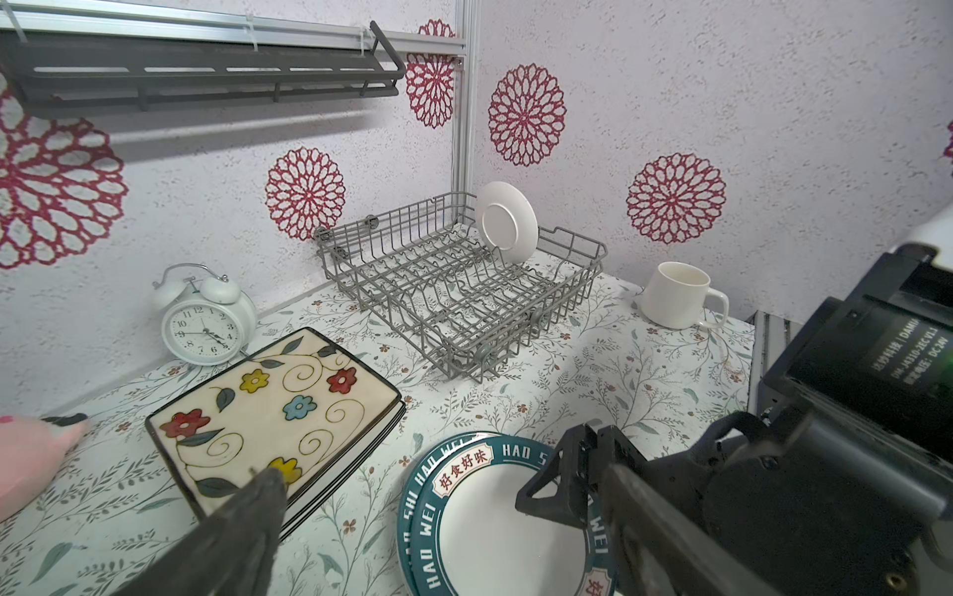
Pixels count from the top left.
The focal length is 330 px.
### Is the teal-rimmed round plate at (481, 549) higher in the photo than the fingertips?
no

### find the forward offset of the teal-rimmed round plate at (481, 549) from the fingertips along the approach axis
5in

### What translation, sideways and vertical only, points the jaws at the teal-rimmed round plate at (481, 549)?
right by 1in, down by 10in

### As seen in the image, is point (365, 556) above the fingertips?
no

